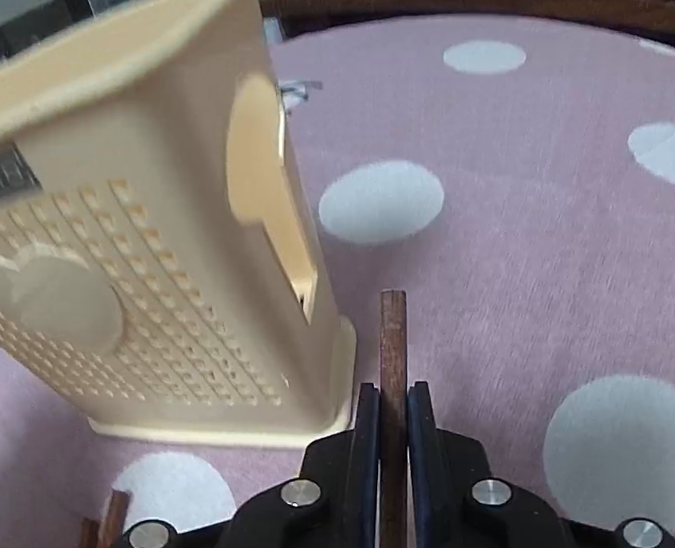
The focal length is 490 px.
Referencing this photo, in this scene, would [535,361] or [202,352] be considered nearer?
[202,352]

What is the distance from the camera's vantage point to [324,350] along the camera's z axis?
175 millimetres

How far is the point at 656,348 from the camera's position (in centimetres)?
17.3

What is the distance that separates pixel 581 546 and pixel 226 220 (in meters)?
0.093

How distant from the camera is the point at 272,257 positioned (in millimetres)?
126

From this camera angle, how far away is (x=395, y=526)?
111 millimetres

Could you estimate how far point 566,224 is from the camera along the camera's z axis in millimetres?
231

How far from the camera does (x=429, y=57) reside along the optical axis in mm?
395

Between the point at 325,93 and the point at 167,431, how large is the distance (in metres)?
0.294

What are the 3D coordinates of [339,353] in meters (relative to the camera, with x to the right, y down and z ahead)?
(0.001, 0.032, 0.196)

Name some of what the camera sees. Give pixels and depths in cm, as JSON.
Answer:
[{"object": "chopsticks", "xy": [393, 476], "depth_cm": 11.6}]

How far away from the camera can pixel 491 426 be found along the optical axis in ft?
0.570

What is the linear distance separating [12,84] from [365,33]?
1.304 feet

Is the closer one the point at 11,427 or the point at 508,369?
the point at 508,369

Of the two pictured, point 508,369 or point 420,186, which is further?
point 420,186

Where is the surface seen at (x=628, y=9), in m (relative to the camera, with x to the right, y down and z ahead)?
(0.341, -0.323, 0.451)

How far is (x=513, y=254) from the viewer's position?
8.95 inches

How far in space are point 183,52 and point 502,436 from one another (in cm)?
16.2
